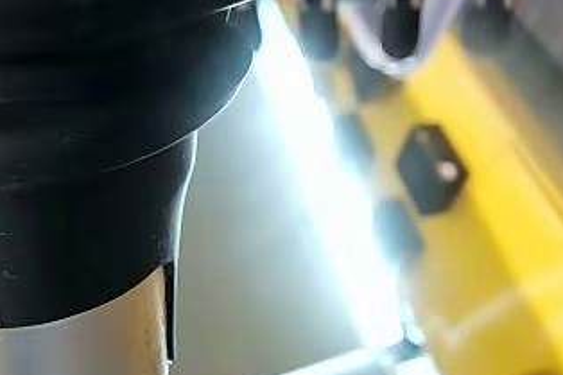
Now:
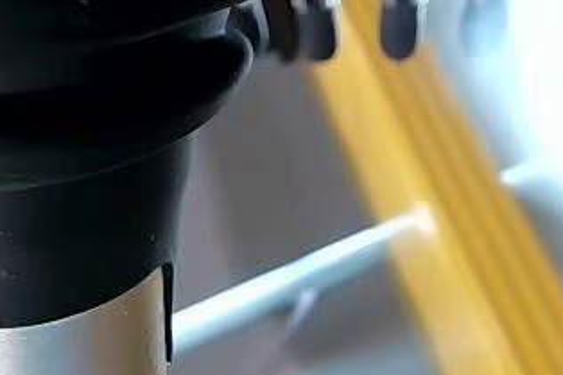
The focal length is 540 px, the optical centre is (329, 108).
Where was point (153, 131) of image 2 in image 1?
on the gripper
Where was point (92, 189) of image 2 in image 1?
on the gripper
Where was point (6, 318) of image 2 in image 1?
on the gripper
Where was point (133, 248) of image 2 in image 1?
on the gripper
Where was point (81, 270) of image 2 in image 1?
on the gripper
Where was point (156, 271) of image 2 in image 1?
on the gripper
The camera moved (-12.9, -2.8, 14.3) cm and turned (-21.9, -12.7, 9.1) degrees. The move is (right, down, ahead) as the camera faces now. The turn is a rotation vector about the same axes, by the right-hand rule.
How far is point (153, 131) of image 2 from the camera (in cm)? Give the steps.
Match in image 1: it moves with the camera, so can't triangulate
Estimated depth ≈ 6.1 cm
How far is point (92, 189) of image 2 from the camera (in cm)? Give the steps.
Match in image 1: it moves with the camera, so can't triangulate
Estimated depth ≈ 6.4 cm
